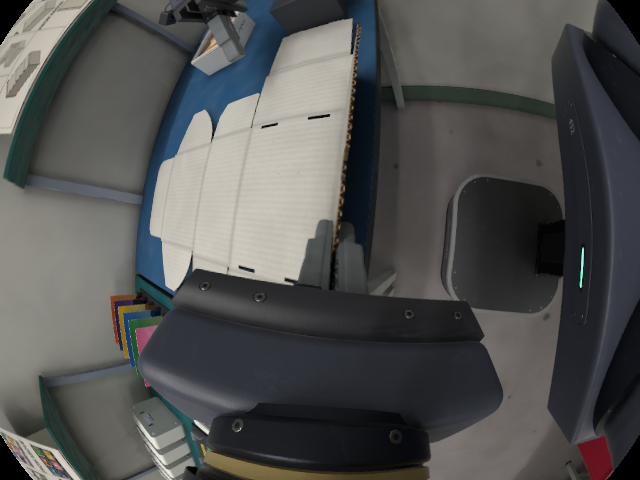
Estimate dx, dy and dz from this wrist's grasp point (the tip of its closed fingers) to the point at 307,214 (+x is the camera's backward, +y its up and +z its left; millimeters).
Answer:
(-76, 22, 24)

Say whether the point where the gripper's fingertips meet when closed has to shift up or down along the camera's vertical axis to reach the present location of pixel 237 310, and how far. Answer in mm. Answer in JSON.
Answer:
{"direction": "down", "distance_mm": 27}

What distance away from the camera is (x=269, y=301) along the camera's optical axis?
70mm

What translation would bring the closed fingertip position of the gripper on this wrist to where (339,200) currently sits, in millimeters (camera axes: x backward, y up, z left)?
(34, 18, -1)

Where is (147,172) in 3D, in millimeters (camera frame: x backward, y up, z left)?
(-473, 185, 473)

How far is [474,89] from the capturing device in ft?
2.32

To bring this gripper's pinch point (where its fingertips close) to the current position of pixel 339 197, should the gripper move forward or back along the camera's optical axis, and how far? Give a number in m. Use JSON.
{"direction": "back", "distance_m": 0.034}

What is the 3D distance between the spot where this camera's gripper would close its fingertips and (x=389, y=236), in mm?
873

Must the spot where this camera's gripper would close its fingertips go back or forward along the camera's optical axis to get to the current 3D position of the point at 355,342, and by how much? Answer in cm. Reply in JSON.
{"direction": "back", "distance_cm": 10.4}

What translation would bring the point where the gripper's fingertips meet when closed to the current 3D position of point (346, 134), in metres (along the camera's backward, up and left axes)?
(0.034, 0.060, -0.006)

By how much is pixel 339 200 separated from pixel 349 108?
0.06 metres

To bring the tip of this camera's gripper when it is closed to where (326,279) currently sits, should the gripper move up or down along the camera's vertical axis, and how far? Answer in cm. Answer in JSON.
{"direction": "down", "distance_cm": 2.3}

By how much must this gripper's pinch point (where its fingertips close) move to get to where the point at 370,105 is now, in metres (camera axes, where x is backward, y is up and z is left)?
(-0.062, 0.151, -0.048)

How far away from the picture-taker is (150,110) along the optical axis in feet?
1.44

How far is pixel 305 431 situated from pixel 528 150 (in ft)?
4.23

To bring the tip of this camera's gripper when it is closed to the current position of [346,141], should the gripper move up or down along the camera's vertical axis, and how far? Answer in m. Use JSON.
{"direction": "up", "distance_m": 0.055}

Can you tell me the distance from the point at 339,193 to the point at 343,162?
25mm

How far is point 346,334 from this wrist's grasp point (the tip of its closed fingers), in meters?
0.11

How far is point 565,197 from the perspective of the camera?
0.424ft

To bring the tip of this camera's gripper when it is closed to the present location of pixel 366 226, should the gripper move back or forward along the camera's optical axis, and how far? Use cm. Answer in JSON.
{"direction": "forward", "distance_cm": 5.9}
